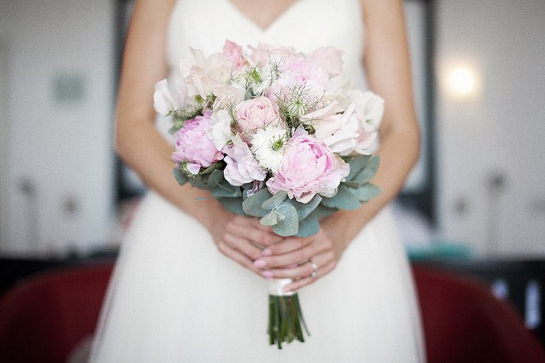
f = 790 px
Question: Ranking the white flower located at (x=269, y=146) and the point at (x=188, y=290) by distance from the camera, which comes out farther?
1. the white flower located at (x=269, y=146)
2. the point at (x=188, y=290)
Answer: 2.

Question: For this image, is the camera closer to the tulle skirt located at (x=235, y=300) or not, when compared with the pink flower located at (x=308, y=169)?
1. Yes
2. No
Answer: 2.

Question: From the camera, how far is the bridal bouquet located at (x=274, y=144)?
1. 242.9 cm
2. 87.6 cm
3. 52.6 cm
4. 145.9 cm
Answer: 2.

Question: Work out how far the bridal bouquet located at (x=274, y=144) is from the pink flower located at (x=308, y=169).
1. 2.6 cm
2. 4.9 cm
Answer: 2.

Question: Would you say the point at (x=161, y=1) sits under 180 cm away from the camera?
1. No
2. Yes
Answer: 2.

